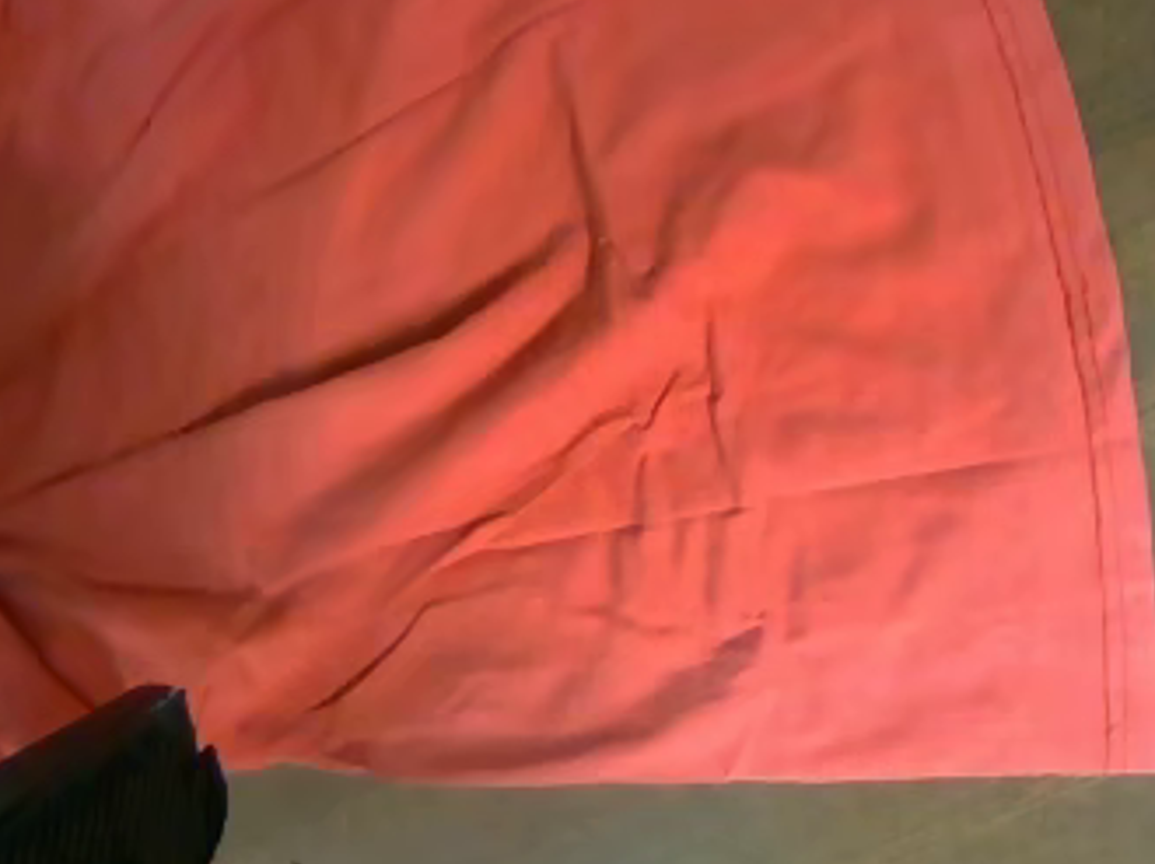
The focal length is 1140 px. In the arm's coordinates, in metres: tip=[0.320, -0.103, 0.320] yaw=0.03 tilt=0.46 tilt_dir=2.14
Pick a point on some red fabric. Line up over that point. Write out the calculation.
Red fabric: at (418, 281)
Spot straight below the gripper: (927, 401)
Error right in the image ~ -0.195 m
Error up in the image ~ 0.042 m
Image right, in the arm's axes = (cos(yaw), sin(yaw)) = (cos(0.03), sin(0.03)) = (1.000, 0.030)
Image up, in the arm's axes = (-sin(yaw), cos(yaw)) = (-0.030, 1.000)
Move = error right * image right + error up * image up = -0.195 * (1.000, 0.030) + 0.042 * (-0.030, 1.000) = (-0.196, 0.036) m
Target = tip + move = (0.320, -0.103) + (-0.196, 0.036) = (0.124, -0.067) m
Length of the move = sqrt((-0.196)**2 + 0.036**2) = 0.199 m
Lined up before moving (within 0.02 m)? 0.199 >= 0.02, so no
